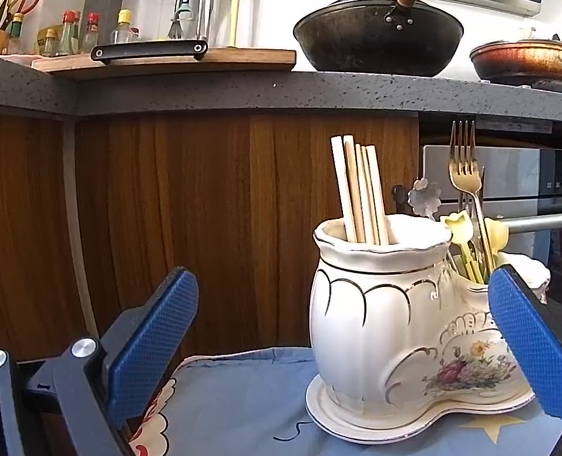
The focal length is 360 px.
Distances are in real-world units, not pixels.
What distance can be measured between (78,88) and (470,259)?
0.469 m

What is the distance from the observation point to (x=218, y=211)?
44.8 cm

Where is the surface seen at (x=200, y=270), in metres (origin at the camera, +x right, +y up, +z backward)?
(-0.105, -0.057, -0.465)

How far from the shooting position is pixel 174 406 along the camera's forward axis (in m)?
0.252

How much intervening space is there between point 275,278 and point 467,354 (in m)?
0.296

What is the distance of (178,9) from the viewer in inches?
32.92

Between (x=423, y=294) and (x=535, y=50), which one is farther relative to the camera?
(x=535, y=50)

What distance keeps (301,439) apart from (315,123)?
1.124ft

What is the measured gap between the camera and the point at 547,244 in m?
0.464

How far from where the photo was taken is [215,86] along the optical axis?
0.389 meters

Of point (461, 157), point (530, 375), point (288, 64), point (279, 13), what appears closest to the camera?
point (530, 375)

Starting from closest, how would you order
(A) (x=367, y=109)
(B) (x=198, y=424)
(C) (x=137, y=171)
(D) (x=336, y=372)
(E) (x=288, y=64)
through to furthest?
(D) (x=336, y=372) < (B) (x=198, y=424) < (E) (x=288, y=64) < (A) (x=367, y=109) < (C) (x=137, y=171)

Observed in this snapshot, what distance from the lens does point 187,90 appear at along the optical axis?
390 millimetres

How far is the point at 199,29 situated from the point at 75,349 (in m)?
0.984

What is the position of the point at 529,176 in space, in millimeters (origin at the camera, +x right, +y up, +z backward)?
(365, 65, -439)

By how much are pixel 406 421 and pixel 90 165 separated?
0.456 m

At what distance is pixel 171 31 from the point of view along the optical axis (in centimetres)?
85.8

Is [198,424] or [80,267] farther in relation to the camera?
[80,267]

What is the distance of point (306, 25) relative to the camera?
607 mm

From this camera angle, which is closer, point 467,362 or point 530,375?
point 530,375

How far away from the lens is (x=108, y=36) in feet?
2.346

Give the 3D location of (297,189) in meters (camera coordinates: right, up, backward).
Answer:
(0.020, 0.047, -0.442)

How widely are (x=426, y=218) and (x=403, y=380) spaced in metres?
0.124
